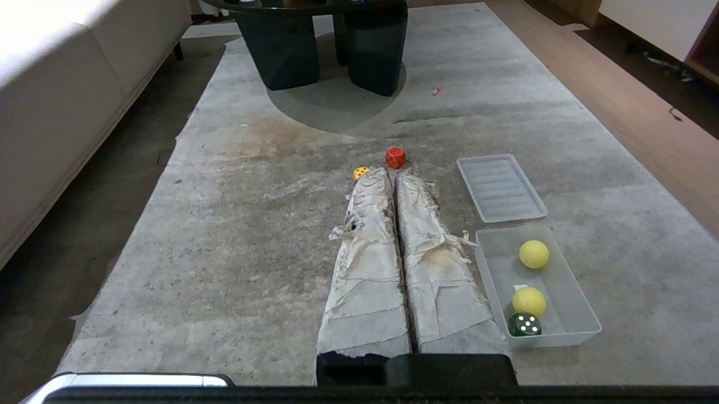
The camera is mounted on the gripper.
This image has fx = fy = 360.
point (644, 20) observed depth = 151cm
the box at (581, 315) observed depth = 72cm
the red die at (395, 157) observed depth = 112cm
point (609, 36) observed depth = 178cm
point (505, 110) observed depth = 135cm
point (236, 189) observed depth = 112cm
